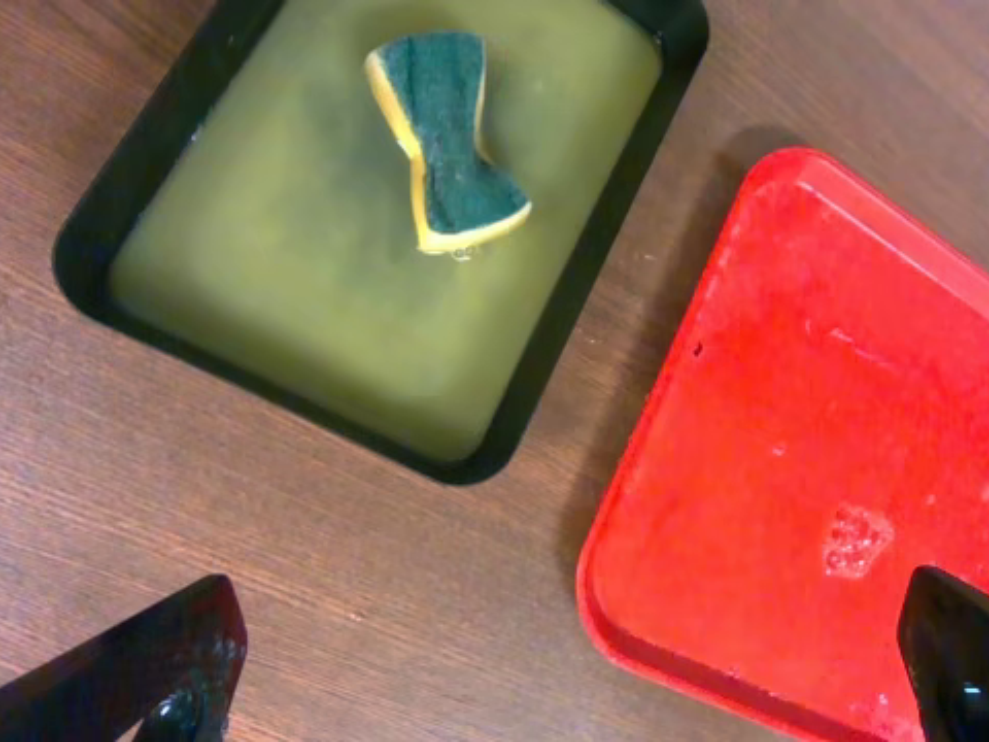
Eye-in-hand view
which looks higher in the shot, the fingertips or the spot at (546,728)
In the shot, the fingertips appear higher than the spot at (546,728).
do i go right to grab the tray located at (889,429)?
yes
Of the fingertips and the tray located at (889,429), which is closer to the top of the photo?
The tray located at (889,429) is nearer the top of the photo than the fingertips.
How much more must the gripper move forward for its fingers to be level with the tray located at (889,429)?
It's 28.2 centimeters.
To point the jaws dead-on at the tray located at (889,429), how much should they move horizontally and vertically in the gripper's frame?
It's 19.2 centimeters to the right and 13.9 centimeters down in the gripper's frame.
